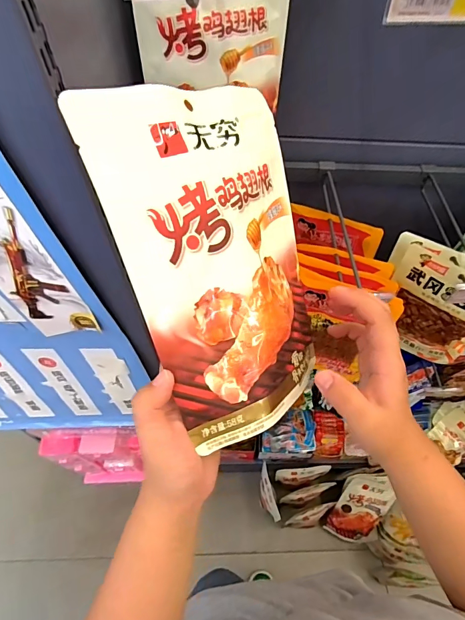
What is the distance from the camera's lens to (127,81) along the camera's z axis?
0.47 m

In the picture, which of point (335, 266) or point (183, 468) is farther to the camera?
point (335, 266)

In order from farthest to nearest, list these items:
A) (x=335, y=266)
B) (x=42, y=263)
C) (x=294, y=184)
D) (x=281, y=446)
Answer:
(x=281, y=446) > (x=294, y=184) > (x=335, y=266) > (x=42, y=263)

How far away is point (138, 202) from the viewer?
0.24m

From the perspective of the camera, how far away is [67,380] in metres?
0.63

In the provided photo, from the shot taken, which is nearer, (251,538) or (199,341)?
(199,341)

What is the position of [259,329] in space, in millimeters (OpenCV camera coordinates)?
(22, 15, 286)

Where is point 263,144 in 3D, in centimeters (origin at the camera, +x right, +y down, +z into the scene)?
(2.6, -12.9, 30.5)

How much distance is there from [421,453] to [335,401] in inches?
3.66

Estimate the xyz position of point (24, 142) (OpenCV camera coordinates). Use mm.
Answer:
(-159, -128, 316)

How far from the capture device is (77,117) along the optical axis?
22.3cm

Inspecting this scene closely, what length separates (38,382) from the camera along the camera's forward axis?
640 millimetres

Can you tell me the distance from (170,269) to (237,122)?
0.12 meters

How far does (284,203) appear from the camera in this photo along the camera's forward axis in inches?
12.89

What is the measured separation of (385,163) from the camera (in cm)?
66.0

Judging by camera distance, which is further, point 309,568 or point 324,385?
point 309,568

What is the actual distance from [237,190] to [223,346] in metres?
0.11

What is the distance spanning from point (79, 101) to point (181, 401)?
0.19 metres

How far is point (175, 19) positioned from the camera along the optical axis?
0.43 meters

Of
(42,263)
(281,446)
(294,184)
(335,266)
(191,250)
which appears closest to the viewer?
(191,250)

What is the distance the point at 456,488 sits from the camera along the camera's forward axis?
290mm

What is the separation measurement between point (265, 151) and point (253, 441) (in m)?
0.95

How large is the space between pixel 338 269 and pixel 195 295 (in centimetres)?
36.7
